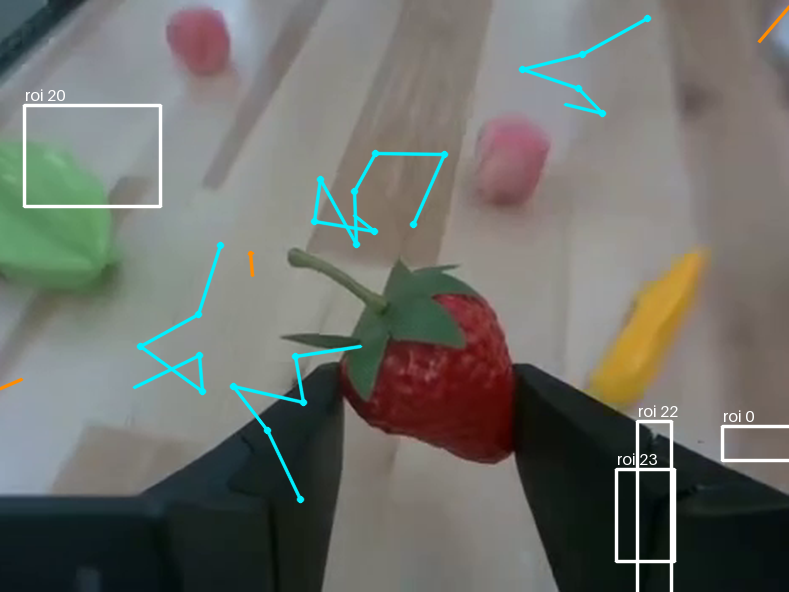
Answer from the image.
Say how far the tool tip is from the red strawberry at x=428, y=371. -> 1.7 cm
